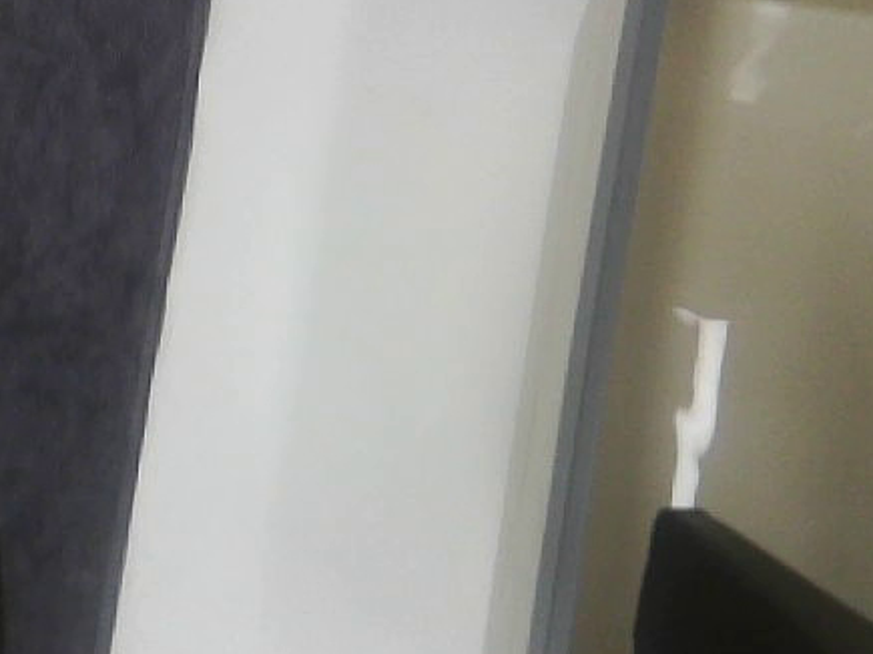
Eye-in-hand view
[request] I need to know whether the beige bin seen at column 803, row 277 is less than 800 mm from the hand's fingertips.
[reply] yes
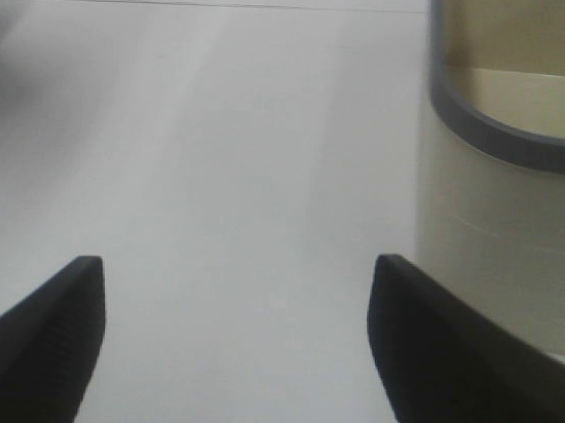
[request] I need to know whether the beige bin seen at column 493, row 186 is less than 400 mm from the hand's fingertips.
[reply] yes
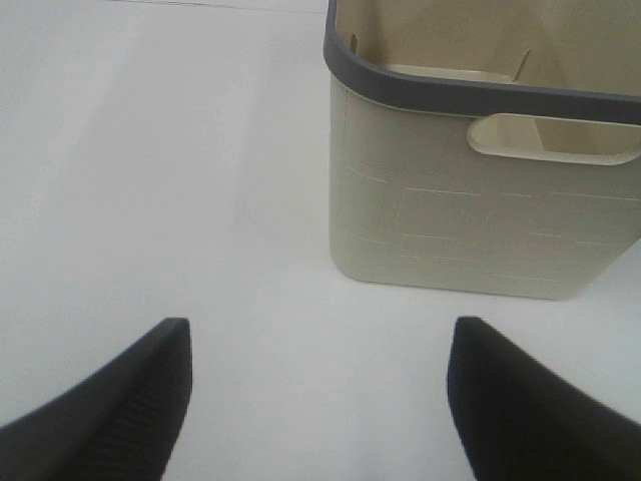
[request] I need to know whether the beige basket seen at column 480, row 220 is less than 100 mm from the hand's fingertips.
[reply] no
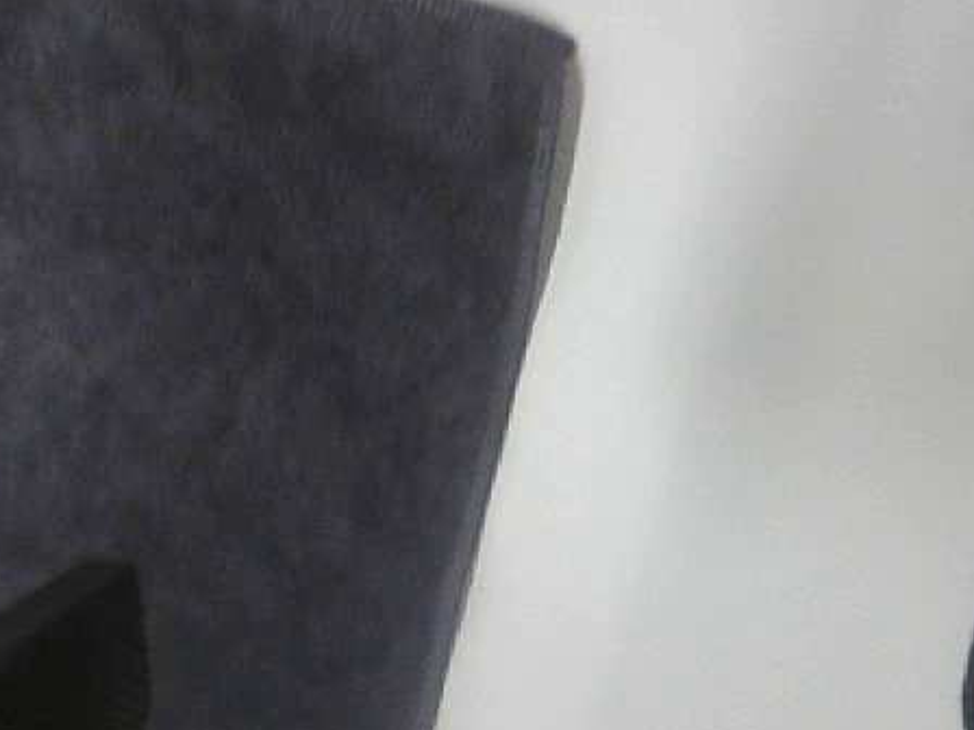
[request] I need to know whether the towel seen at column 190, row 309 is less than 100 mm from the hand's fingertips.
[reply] no
